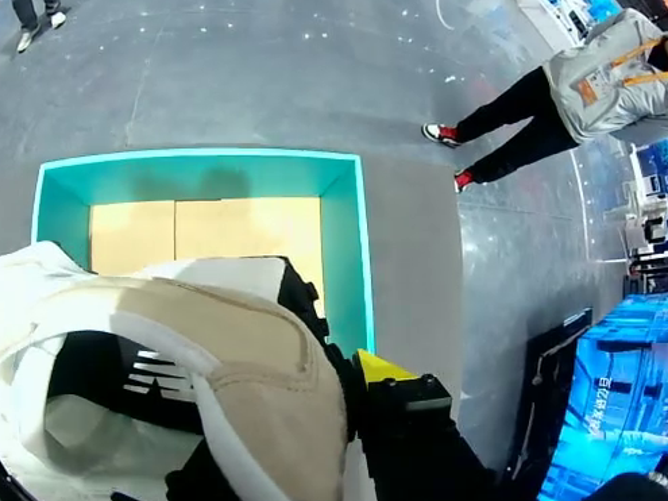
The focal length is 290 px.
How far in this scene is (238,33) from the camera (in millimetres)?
1224

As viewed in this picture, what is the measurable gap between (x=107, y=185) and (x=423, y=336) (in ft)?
1.735

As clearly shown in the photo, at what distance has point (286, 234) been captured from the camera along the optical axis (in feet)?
1.303

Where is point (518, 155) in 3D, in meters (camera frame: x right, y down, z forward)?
(0.919, -0.466, 1.149)

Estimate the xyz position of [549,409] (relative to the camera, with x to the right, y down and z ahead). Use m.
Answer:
(1.970, 1.440, 1.734)

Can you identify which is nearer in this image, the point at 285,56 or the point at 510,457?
the point at 285,56

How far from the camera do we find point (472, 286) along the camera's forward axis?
150.9 cm

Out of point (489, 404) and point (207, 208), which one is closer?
point (207, 208)

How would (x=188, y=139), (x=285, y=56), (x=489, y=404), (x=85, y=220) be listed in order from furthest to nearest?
(x=489, y=404) > (x=285, y=56) > (x=188, y=139) > (x=85, y=220)

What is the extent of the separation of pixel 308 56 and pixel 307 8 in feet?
1.675

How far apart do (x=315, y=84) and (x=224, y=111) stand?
1.647 ft

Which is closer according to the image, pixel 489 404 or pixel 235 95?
pixel 235 95

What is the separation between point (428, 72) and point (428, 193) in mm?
1681

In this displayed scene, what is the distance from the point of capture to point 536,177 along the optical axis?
191.0cm

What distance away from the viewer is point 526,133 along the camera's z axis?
1.057 m

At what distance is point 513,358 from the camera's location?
161.0 cm

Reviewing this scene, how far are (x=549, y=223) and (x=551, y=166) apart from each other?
2.044 feet

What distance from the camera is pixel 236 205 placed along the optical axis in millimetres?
376

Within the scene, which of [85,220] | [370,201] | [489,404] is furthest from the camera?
[489,404]

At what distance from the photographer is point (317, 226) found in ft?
1.358

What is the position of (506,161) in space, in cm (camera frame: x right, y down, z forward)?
(88.6, -45.4, 122.3)

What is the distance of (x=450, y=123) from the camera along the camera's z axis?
5.317 ft

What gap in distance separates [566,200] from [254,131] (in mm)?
2794
